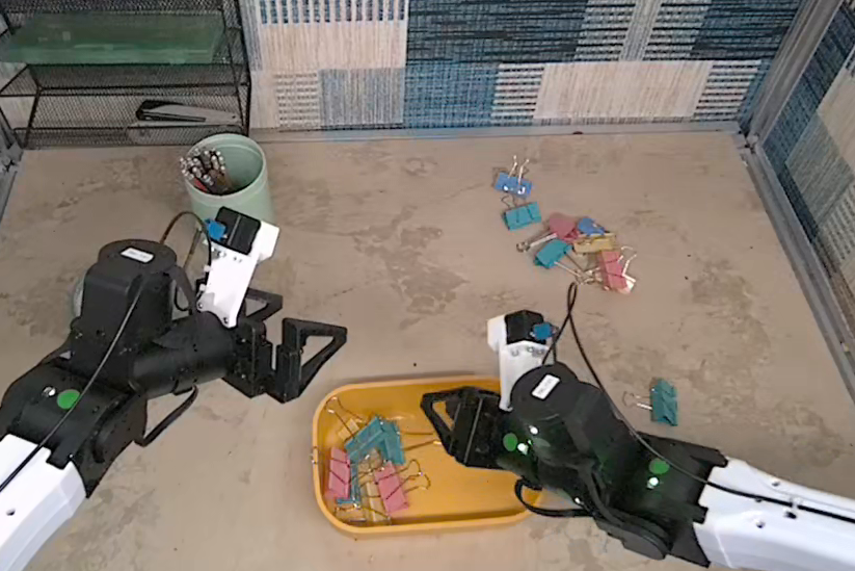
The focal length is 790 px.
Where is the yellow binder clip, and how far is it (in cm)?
(374, 510), 84.7 cm
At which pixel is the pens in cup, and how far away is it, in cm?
(205, 167), 95.4 cm
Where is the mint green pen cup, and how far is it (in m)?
(246, 190), 0.963 m
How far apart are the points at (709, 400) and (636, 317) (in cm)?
13.0
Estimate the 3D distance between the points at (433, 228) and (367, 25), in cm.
30.3
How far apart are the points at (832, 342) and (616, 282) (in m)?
0.283
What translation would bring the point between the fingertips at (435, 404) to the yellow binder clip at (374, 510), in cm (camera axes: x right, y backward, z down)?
-6.2, -4.1, 12.4
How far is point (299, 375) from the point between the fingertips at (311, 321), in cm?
8.1
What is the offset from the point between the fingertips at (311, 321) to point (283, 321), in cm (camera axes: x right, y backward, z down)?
-1.8, 9.3, -1.3
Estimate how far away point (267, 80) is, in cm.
118.7
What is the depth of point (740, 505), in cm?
54.5
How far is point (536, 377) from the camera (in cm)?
63.5
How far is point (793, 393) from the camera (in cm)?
96.9
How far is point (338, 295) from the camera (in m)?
1.048
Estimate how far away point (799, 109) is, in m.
1.164
